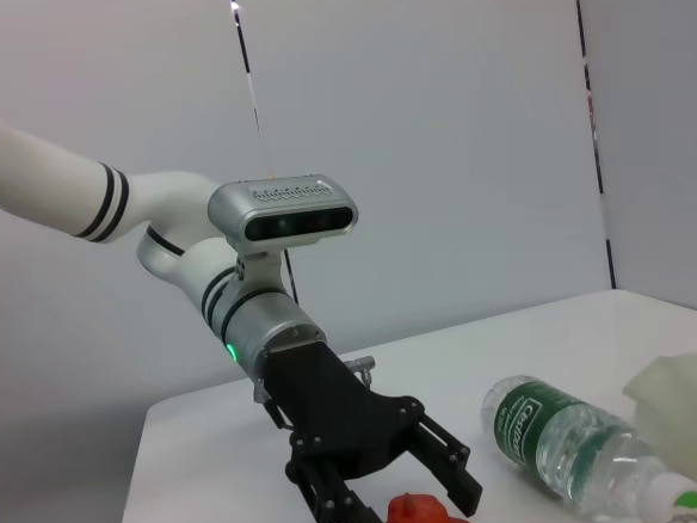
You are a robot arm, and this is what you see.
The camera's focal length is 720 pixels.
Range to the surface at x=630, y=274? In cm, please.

89.3 cm

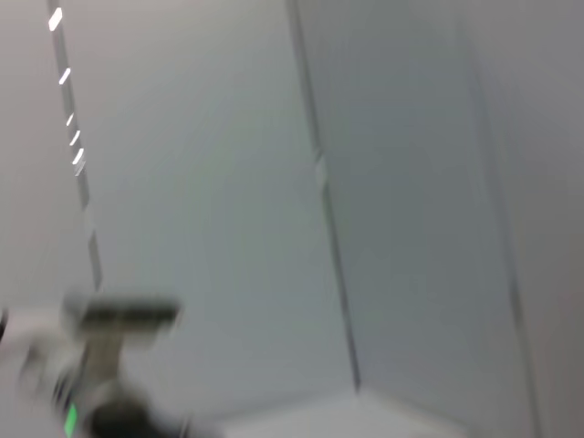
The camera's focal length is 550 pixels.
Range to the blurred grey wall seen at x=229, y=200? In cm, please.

93.9 cm

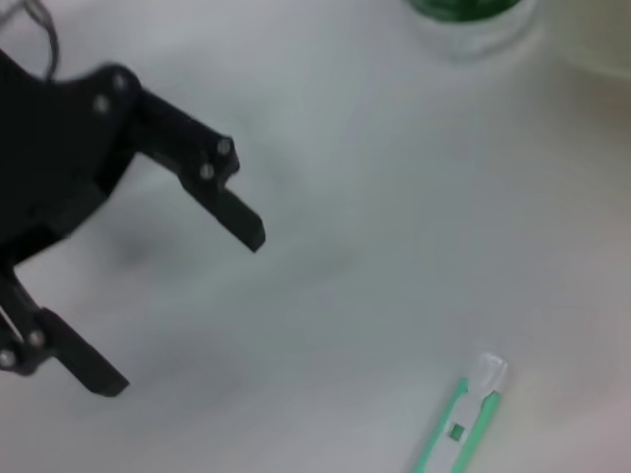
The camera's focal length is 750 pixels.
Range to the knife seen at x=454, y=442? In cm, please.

26.5 cm

